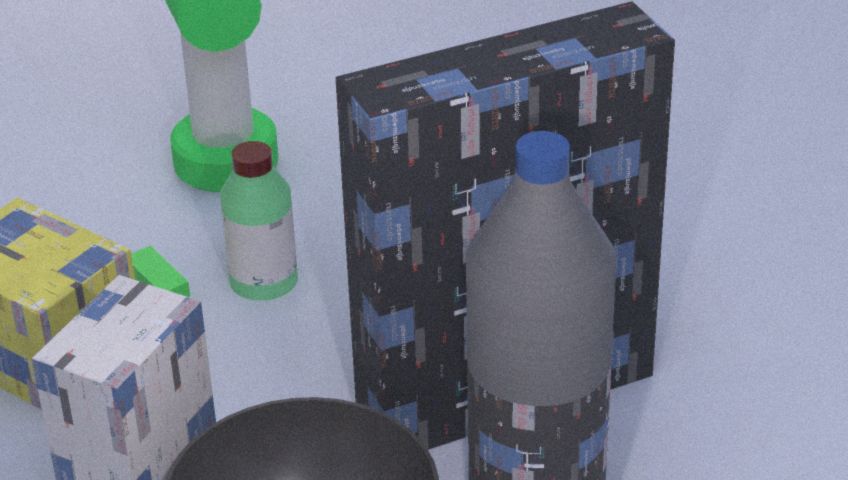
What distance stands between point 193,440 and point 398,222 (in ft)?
0.655

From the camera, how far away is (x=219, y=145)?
1535mm

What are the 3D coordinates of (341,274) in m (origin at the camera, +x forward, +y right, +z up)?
(1.452, -0.065, -0.027)

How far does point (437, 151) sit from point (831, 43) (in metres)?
0.690

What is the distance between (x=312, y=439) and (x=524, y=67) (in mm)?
293

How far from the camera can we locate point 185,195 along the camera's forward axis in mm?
1543

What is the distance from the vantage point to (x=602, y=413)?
112.6 cm

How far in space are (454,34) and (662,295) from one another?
428mm

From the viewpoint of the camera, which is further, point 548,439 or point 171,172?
point 171,172

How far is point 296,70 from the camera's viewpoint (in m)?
1.697

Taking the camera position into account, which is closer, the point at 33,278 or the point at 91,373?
the point at 91,373

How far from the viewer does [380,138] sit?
1119 mm

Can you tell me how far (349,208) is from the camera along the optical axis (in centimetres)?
119.7

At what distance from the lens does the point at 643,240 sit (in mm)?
1263

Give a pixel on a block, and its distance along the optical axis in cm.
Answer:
(158, 272), 143.6 cm

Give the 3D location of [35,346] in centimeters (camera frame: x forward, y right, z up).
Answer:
(129.0, -27.1, -7.4)

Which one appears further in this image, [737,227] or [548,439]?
[737,227]

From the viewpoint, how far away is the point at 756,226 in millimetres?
1489

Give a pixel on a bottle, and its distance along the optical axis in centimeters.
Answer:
(539, 327), 105.7 centimeters
